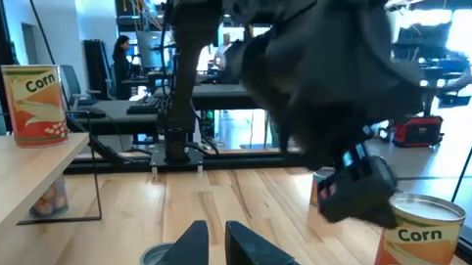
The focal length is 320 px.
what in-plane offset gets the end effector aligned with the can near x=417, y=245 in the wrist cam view 0.220 m right / 0.123 m down
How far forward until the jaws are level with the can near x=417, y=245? 0.180 m
